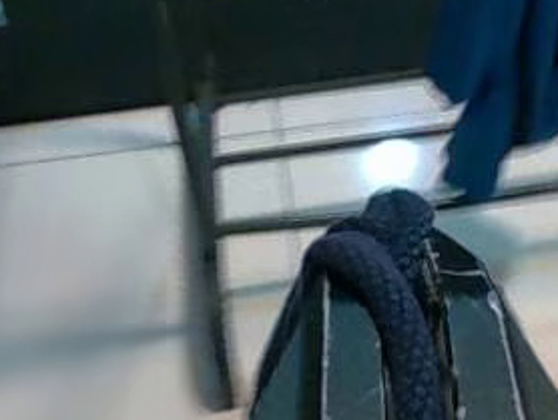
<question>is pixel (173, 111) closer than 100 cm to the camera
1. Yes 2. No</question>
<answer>1</answer>
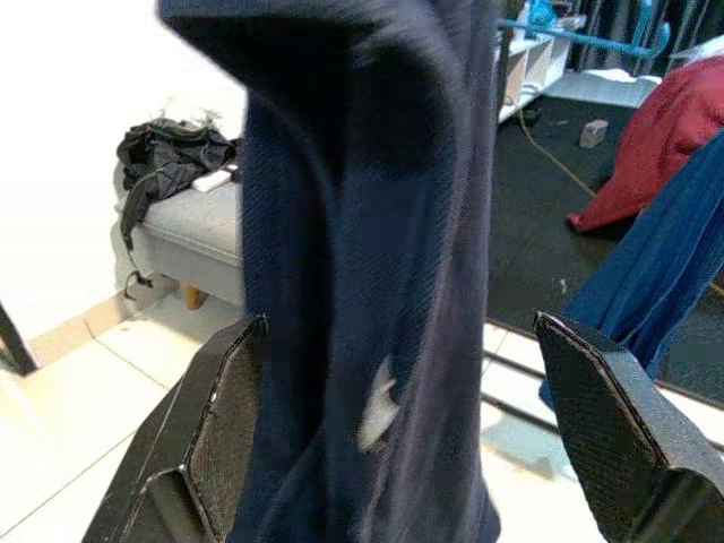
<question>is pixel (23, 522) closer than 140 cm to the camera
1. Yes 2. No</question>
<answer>1</answer>
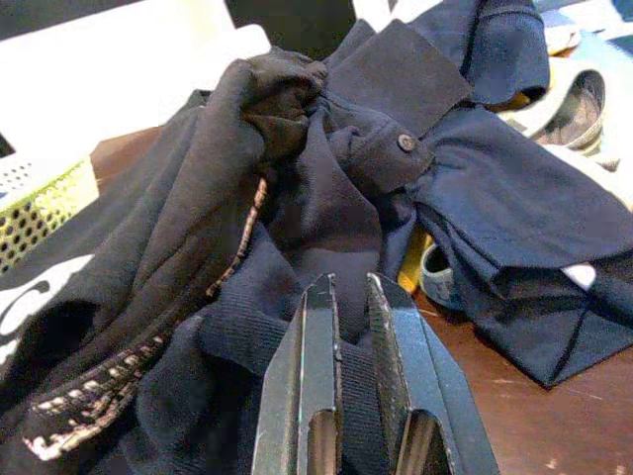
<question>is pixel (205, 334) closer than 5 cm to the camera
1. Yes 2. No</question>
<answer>2</answer>
